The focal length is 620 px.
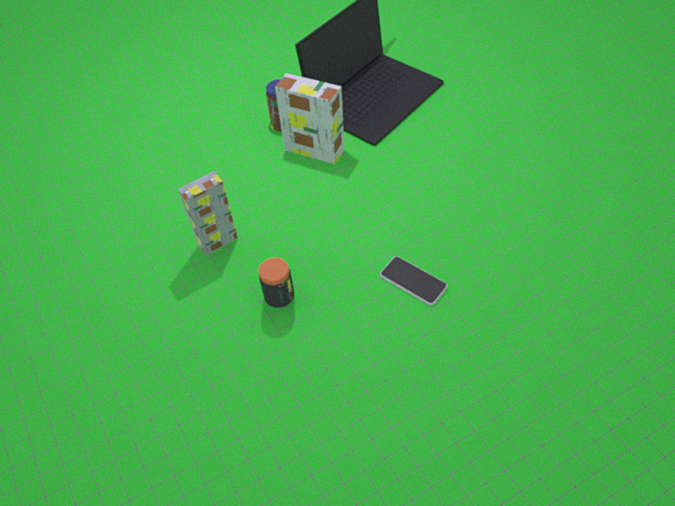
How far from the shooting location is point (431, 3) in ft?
6.875

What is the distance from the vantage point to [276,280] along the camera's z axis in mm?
1296

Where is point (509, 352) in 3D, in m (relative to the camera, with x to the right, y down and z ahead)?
(0.354, 0.206, 1.284)

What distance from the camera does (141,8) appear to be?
2.161 meters

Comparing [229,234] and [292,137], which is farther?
[292,137]

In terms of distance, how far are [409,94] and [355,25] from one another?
0.245m

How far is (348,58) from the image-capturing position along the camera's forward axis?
179.6cm

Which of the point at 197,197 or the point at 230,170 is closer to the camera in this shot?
the point at 197,197

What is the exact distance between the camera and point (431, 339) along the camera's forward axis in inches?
51.61

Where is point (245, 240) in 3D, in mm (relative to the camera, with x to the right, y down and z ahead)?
(-221, -29, 1498)

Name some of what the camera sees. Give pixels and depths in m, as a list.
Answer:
- phone (413,280): 1.395 m
- laptop (364,72): 1.861 m
- box (310,117): 1.551 m

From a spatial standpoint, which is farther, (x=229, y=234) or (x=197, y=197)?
(x=229, y=234)

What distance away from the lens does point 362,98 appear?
1.789 m

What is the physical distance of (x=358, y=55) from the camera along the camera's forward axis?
182.2cm

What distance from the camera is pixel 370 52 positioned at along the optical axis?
186.4cm

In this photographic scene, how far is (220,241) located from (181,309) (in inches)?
7.49

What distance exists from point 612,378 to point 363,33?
1.151 metres

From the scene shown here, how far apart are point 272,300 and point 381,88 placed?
78.9 centimetres
